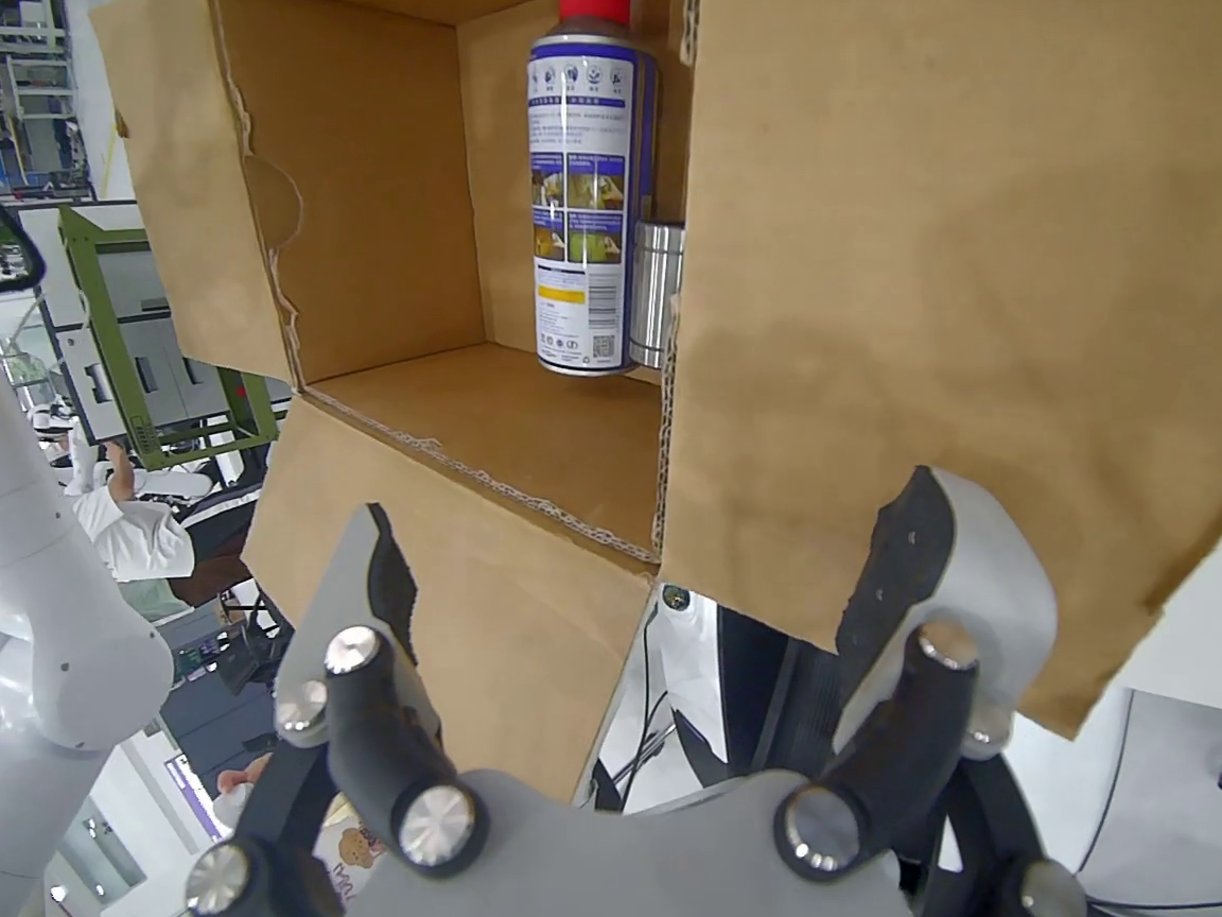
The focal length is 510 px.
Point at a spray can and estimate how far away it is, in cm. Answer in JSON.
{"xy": [590, 202], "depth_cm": 24.0}
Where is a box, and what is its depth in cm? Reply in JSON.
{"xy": [396, 202], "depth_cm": 34.1}
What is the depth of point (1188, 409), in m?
0.09
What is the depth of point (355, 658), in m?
0.08
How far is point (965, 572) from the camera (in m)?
0.07
